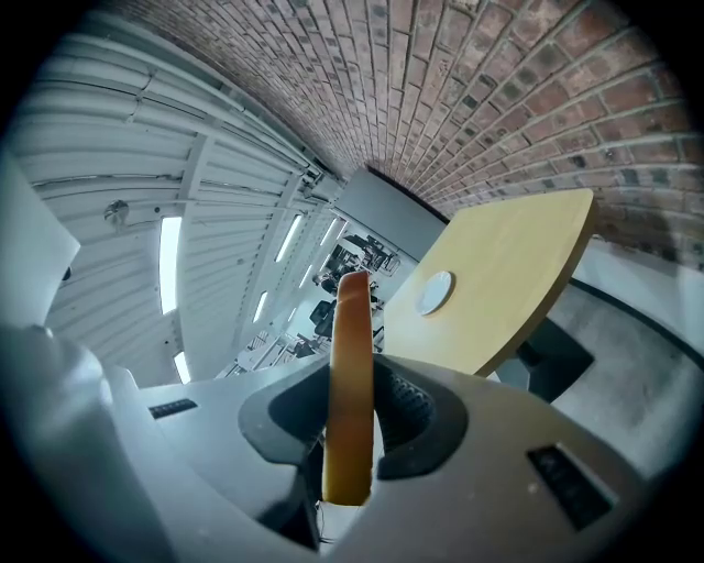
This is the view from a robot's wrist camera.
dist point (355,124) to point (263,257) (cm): 355
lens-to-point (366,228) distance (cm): 174
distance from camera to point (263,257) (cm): 363
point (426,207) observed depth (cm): 164
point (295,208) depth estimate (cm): 373
